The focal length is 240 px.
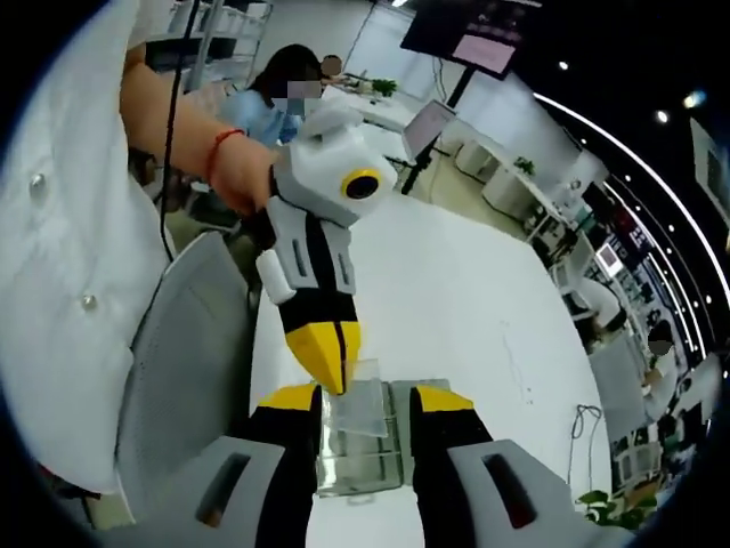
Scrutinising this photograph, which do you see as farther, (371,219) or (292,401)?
(371,219)

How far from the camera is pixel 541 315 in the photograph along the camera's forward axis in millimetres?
678

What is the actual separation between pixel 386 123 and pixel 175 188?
1738 mm

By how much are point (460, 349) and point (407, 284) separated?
184mm

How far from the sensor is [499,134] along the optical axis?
3.81 metres

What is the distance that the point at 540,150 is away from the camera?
376.0 centimetres

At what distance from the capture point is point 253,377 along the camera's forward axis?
0.30m

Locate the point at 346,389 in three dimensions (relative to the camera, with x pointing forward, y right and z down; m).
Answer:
(0.139, -0.012, 0.069)

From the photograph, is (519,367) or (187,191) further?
(187,191)

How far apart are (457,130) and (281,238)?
17.065 ft

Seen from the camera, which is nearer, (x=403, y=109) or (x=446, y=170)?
(x=403, y=109)

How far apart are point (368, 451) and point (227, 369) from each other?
9.30 inches

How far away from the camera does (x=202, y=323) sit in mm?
249

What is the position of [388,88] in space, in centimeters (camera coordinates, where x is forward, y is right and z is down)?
(233.5, 28.3, -240.1)

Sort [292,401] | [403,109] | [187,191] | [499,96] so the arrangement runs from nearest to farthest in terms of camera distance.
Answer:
1. [292,401]
2. [187,191]
3. [403,109]
4. [499,96]

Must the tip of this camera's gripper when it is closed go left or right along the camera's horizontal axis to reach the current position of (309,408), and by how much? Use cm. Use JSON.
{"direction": "left", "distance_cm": 2.6}

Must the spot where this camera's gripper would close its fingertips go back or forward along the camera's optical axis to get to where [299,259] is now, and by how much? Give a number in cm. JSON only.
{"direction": "forward", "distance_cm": 2.1}

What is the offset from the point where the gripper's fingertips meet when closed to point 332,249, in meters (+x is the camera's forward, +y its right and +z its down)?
(0.055, -0.029, -0.084)

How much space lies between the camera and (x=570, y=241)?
2.86m

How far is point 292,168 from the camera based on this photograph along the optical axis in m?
0.13

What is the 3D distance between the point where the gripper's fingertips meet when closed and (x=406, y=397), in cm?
24.6

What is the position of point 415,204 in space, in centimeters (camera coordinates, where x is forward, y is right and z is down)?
(78.8, 17.1, -25.4)

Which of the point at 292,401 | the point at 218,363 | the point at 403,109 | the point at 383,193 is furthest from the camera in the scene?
the point at 403,109

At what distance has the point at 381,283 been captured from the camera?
19.79 inches

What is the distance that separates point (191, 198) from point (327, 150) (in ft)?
3.35

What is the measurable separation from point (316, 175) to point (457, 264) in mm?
598

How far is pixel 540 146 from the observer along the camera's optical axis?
3712mm
